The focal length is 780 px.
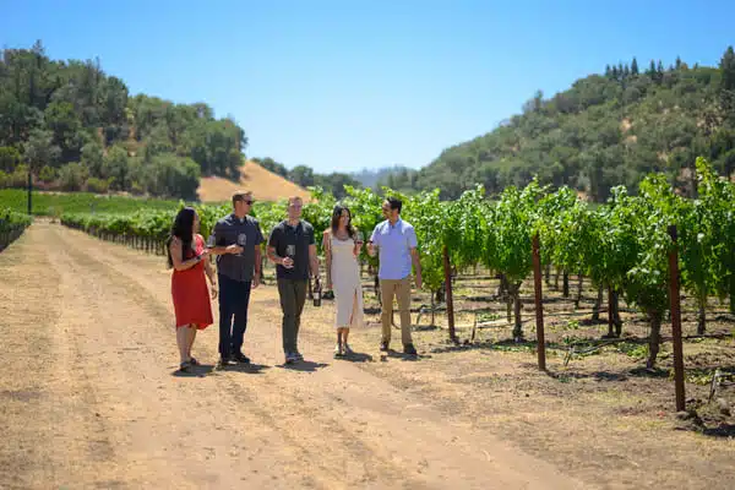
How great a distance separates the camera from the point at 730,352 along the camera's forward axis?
33.0ft

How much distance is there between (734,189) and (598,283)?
10.7 feet

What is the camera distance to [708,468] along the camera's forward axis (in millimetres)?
5074

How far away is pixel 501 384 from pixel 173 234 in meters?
3.76

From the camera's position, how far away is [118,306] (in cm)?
1565

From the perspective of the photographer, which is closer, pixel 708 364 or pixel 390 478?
pixel 390 478

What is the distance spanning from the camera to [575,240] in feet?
34.7

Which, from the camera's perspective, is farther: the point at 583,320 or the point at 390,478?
the point at 583,320

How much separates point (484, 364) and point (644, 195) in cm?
270

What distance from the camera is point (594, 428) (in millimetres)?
6184

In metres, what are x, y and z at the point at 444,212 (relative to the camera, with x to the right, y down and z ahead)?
(1.36, -0.58, 13.82)

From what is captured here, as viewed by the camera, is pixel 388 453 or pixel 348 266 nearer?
pixel 388 453

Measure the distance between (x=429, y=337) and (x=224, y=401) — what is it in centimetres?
552

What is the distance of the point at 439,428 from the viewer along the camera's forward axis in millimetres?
6168

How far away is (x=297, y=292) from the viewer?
29.1ft

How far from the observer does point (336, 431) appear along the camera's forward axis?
6.00 m

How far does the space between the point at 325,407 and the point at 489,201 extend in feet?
29.9

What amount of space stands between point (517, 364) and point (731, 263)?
9.16ft

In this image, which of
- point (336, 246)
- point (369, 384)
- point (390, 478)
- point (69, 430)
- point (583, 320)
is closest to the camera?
point (390, 478)

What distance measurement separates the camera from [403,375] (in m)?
8.44

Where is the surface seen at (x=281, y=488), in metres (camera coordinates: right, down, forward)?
(-0.52, 1.46, 4.68)

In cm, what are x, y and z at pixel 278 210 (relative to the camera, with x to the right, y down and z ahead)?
(-287, -113, 2509)

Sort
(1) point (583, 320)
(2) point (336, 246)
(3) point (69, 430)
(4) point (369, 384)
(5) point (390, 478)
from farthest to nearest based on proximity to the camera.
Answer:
(1) point (583, 320) > (2) point (336, 246) > (4) point (369, 384) > (3) point (69, 430) > (5) point (390, 478)
